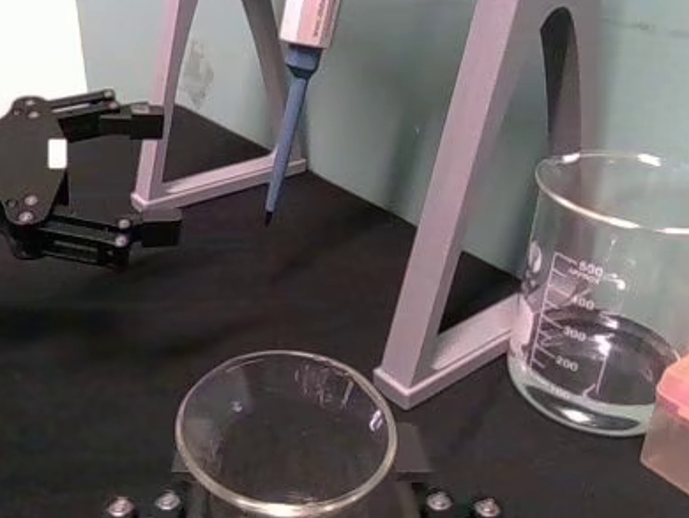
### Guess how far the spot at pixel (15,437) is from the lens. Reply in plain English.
From where the picture was taken, the spot at pixel (15,437) is about 33.0 centimetres away.

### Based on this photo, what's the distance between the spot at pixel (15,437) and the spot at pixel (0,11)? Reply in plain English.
From the spot at pixel (15,437) to the spot at pixel (0,11) it is 80.5 centimetres.

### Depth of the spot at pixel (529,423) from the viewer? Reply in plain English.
The estimated depth of the spot at pixel (529,423) from the camera is 36.8 centimetres.

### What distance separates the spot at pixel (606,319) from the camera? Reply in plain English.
The camera is separated from the spot at pixel (606,319) by 33.2 centimetres.

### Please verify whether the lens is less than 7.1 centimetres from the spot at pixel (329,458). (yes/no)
no

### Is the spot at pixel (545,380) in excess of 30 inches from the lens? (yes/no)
no

